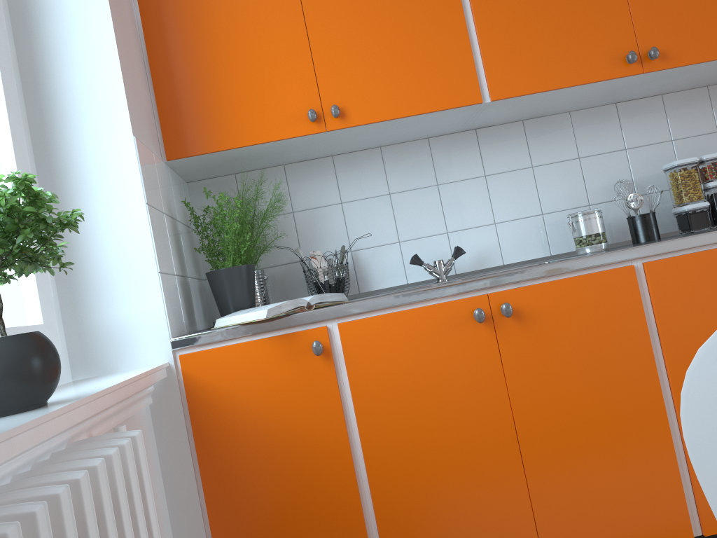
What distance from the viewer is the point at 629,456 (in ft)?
5.44

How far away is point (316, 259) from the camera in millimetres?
2287

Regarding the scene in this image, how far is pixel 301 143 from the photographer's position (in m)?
2.08

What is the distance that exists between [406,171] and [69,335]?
1325mm

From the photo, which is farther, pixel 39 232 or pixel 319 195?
pixel 319 195

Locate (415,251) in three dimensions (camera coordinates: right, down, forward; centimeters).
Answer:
(29, -4, 235)

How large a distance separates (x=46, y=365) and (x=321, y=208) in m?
1.44

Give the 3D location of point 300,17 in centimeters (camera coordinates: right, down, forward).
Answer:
(-13, -79, 201)

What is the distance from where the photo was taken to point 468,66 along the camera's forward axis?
2024 mm

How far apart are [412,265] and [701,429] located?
6.57 feet

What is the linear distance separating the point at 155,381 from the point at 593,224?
1538mm

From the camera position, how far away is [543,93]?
206 cm

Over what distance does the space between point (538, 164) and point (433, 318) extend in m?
1.03

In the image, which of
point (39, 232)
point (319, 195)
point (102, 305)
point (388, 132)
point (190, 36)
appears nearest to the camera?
point (39, 232)

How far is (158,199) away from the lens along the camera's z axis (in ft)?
5.88

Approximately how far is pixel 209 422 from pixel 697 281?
1.37 metres

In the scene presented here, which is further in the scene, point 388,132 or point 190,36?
point 388,132

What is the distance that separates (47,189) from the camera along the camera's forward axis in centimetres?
164

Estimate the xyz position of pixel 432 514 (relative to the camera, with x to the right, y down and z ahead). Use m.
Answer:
(0.24, 0.66, 1.63)

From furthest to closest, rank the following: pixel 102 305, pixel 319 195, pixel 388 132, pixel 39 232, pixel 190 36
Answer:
pixel 319 195 > pixel 388 132 > pixel 190 36 > pixel 102 305 > pixel 39 232

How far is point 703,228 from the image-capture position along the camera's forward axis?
2176 mm

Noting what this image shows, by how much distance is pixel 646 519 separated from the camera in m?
1.65

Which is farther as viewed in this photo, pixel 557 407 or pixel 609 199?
pixel 609 199
